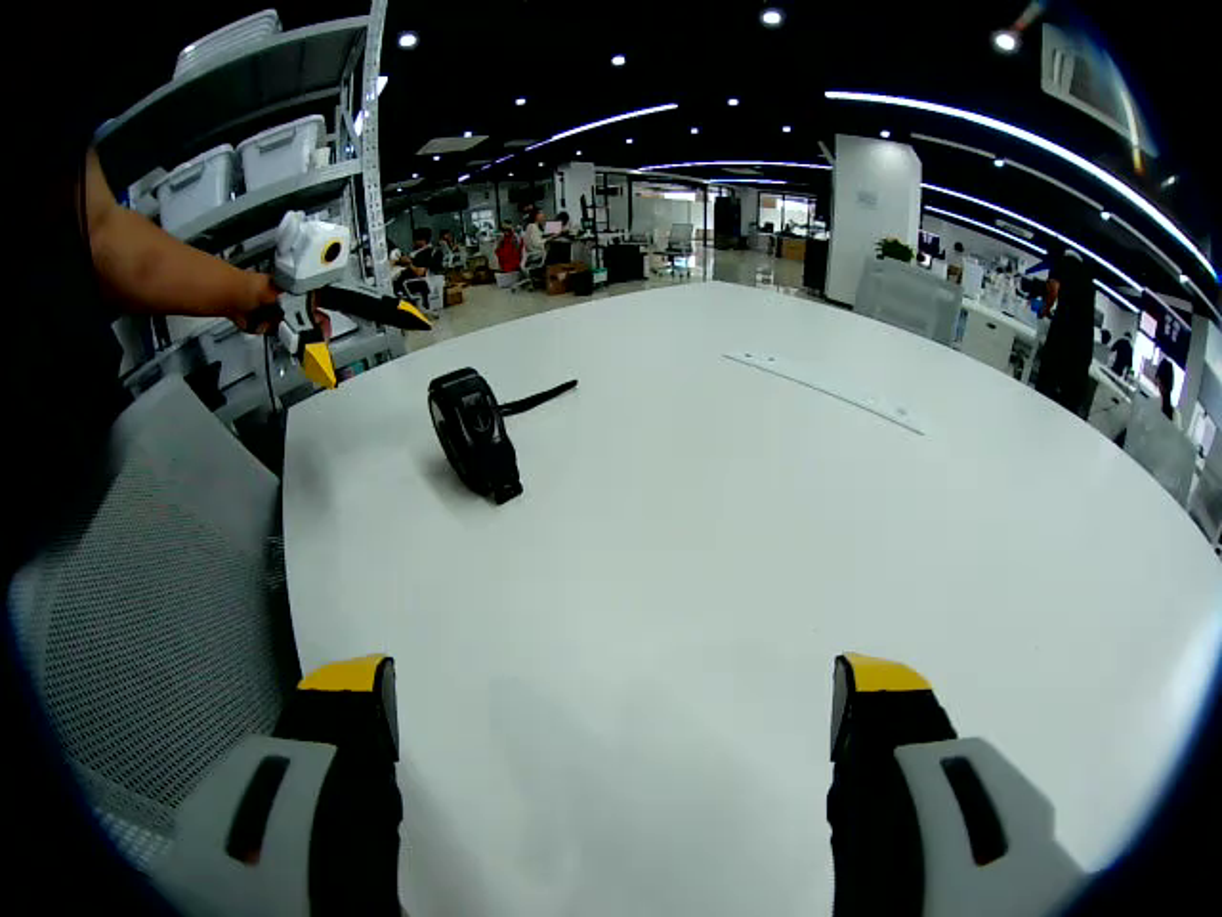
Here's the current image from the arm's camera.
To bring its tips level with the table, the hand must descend 7 centimeters.
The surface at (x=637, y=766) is 0 centimeters above the table.
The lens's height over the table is 19 centimeters.
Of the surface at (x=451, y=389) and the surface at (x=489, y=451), the surface at (x=451, y=389) is higher.
